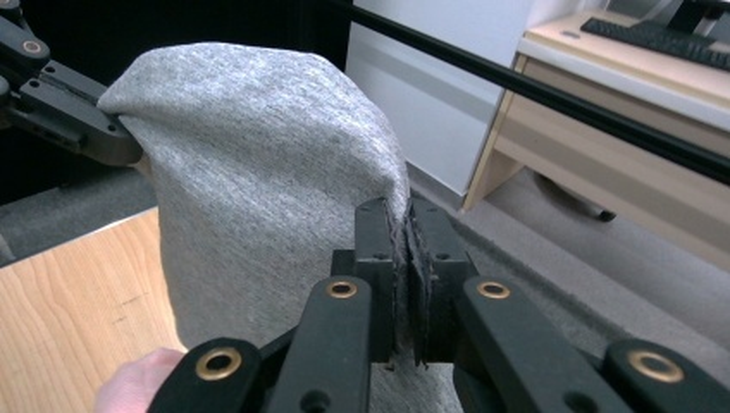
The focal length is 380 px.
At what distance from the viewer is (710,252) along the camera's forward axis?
103.8 centimetres

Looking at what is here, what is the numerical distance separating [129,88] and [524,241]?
5.040 feet

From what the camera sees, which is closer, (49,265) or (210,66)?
(210,66)

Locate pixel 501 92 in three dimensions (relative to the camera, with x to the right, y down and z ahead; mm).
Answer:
(461, -382, 1248)

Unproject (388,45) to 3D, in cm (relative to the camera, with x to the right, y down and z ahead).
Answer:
(9.6, -64.1, 149.0)

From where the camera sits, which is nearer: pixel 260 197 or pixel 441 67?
pixel 260 197

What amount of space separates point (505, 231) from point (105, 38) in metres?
1.531

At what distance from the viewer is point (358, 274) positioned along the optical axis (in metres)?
0.079

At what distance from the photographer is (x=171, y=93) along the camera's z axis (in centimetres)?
13.7

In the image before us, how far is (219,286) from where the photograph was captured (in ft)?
0.497

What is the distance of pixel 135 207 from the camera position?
4.606 feet

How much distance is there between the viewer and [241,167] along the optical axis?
0.420 feet

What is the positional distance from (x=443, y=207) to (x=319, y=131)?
151.7cm

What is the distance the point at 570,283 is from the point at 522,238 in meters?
0.241

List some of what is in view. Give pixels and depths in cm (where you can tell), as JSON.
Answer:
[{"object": "cloth", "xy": [267, 172], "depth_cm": 12.5}, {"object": "desk", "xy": [622, 112]}]

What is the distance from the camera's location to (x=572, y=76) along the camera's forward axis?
42.01 inches

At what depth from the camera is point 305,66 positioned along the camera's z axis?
0.410 ft

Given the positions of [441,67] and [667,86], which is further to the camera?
[441,67]
